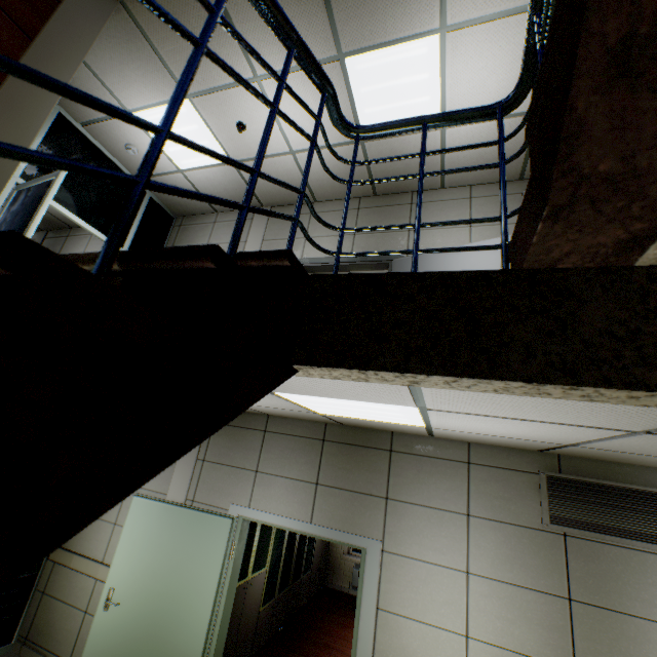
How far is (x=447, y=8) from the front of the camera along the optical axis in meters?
2.93

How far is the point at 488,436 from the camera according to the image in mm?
2732

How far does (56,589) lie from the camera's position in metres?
4.33

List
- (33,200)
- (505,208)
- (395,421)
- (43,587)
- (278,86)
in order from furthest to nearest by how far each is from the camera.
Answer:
(43,587)
(33,200)
(395,421)
(505,208)
(278,86)

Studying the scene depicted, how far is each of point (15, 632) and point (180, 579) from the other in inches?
102

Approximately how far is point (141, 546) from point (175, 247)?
4.79m

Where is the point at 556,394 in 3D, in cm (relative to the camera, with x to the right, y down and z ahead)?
(56, 16, 81)

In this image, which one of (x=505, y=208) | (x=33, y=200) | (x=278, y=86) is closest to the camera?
(x=278, y=86)

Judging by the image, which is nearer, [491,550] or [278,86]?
[278,86]

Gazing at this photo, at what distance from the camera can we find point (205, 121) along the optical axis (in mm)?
4395

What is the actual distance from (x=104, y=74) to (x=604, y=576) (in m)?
7.38

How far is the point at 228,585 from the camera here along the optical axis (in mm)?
3719

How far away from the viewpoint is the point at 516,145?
4020 mm

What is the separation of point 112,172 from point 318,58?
3917mm

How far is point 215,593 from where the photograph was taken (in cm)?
364

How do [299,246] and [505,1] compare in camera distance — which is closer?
[505,1]

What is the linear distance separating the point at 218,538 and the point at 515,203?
5628 millimetres

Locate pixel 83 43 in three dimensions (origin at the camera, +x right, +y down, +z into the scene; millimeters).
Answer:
(-2165, -2519, 2904)

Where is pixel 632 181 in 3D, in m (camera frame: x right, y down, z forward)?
(0.54, -0.26, 0.58)

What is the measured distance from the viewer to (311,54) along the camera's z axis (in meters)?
1.19

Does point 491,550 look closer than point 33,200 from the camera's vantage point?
Yes

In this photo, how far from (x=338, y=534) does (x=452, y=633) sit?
1290mm

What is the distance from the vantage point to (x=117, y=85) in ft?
13.4
